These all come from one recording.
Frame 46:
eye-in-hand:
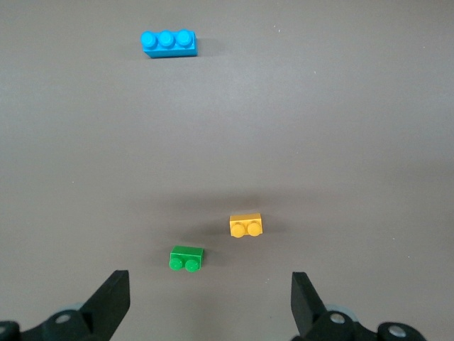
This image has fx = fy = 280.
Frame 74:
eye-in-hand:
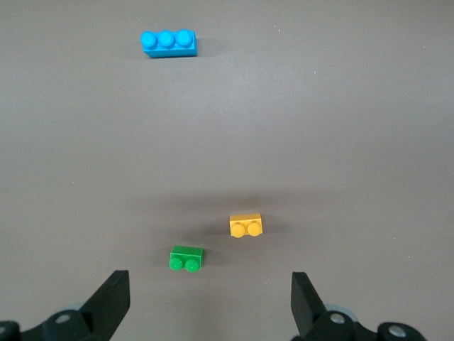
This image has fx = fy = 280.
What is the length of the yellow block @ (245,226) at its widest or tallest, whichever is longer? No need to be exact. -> roughly 6 cm
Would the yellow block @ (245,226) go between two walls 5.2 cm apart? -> yes
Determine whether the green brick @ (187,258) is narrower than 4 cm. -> no
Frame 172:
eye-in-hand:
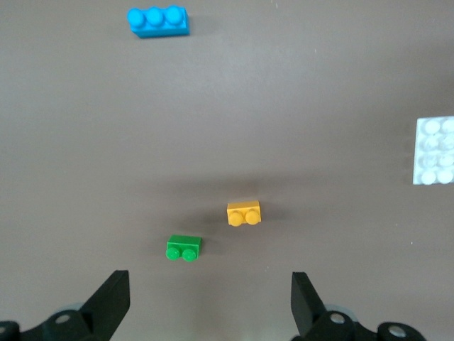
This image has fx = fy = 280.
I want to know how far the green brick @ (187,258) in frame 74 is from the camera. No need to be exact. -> roughly 53 cm
